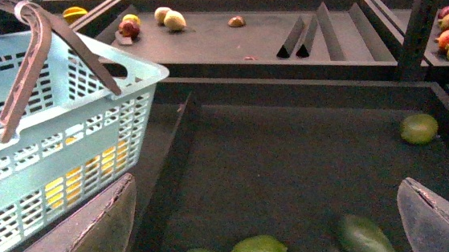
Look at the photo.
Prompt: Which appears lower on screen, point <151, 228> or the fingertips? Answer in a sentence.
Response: Point <151, 228> is lower in the photo.

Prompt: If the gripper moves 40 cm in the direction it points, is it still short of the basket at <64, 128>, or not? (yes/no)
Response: No

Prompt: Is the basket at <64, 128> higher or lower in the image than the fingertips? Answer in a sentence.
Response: In the image, the basket at <64, 128> appears higher than the fingertips.

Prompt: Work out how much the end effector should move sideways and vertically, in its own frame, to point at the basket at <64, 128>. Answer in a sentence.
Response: In the end effector's frame, pointing the fingers straight at the basket at <64, 128> calls for a shift of 20.7 cm to the left and 12.2 cm down.

